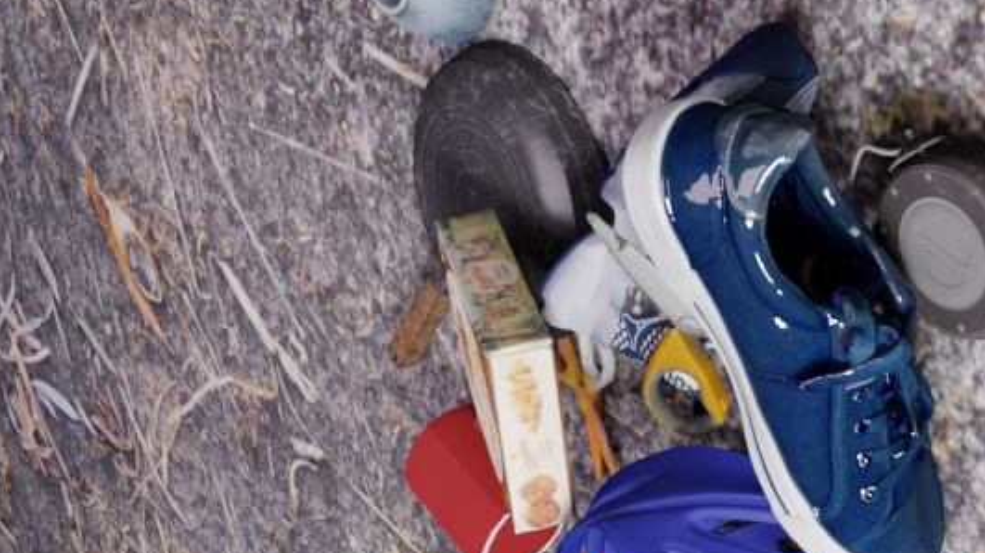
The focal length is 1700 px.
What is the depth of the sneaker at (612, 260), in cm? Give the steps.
Opposite edges: (773, 22), (664, 427)
Real size across the view ≈ 22.7 cm
Size in pixels = √((773 − 664)² + (427 − 22)²) = 419 px
Distance from the camera = focal length × real size ÷ size in pixels = 1700 × 22.7 ÷ 419 = 92.1 cm
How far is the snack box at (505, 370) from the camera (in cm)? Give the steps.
Opposite edges: (479, 211), (546, 530)
Real size across the view ≈ 20.0 cm
Size in pixels = √((546 − 479)² + (530 − 211)²) = 326 px
Distance from the camera = focal length × real size ÷ size in pixels = 1700 × 20.0 ÷ 326 = 104.3 cm
